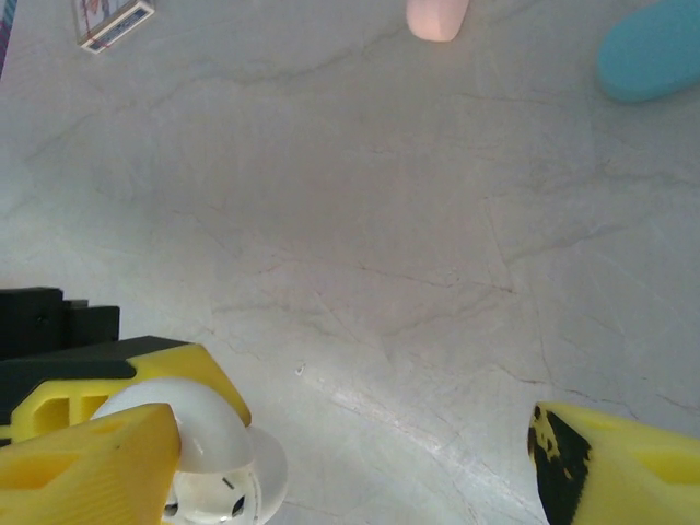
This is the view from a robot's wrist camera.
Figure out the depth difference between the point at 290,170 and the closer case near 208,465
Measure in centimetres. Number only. 22.9
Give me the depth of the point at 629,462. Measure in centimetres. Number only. 6.4
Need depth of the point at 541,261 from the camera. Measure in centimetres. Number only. 24.8
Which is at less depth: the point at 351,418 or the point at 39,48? point at 351,418
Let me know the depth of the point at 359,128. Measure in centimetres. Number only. 30.1
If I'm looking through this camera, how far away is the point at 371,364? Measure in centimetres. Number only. 29.5
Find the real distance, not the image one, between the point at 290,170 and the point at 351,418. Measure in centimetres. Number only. 18.7
